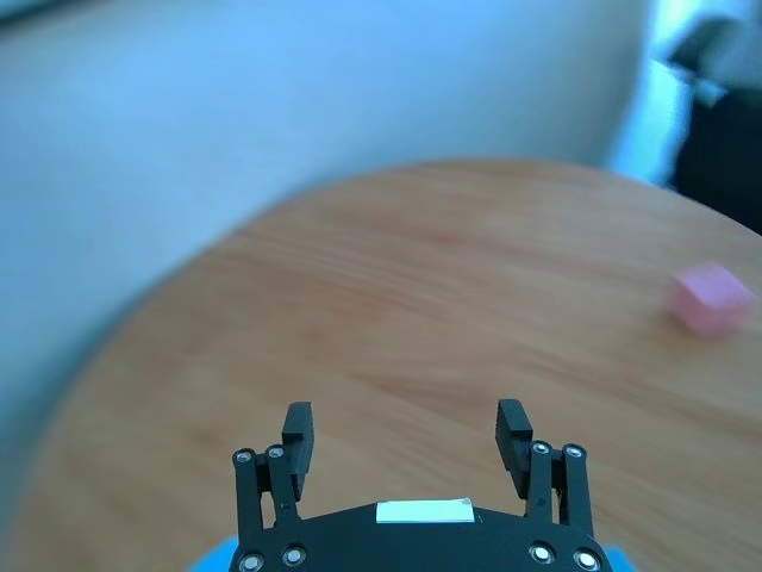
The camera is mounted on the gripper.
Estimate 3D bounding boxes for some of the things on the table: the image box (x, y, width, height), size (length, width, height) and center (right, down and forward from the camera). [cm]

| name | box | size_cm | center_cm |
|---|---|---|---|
| pink cube | [672, 263, 84, 73] | [3.9, 3.2, 3.1] | [22.0, 1.1, 31.5] |

